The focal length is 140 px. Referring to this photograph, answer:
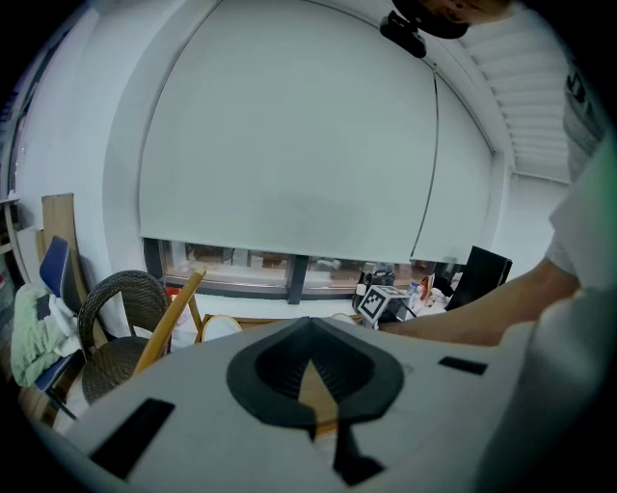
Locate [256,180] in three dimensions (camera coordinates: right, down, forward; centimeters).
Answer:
(-22.7, -29.2, 59.5)

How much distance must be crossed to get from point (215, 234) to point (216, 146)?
401 mm

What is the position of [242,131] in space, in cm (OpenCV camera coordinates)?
(-28.7, -50.4, 50.8)

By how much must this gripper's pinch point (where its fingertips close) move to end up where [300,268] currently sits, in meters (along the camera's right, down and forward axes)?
(-0.053, 0.073, 0.717)

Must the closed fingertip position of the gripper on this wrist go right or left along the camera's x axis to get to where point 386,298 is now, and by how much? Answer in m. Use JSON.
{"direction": "right", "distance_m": 0.147}

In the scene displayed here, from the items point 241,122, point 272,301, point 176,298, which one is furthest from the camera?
point 272,301

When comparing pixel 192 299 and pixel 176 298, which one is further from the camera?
pixel 192 299

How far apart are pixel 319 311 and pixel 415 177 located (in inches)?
42.48

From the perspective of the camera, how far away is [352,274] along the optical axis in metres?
1.244

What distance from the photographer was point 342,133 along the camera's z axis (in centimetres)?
60.5

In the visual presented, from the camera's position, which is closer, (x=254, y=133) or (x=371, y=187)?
(x=254, y=133)

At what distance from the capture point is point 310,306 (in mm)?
912

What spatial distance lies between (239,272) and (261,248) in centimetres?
43.8

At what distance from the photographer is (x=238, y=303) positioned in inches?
31.26

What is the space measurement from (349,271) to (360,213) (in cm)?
63.6

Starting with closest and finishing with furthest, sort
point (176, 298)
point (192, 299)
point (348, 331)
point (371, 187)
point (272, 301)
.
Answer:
point (348, 331) < point (176, 298) < point (192, 299) < point (371, 187) < point (272, 301)

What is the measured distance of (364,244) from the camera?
83.1 centimetres

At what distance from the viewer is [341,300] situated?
1.023m

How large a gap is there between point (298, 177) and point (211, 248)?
0.817 m

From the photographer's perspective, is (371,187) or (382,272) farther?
(382,272)

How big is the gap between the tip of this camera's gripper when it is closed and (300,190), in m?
0.629

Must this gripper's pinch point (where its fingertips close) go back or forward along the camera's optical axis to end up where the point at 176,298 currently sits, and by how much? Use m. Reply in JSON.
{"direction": "forward", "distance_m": 0.122}

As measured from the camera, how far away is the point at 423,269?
1.509 m

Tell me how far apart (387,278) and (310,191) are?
733 mm

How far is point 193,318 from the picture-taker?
294 mm

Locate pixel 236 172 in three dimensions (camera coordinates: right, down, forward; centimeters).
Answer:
(-31.3, -32.3, 56.3)

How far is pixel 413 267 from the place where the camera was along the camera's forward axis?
1.474 m
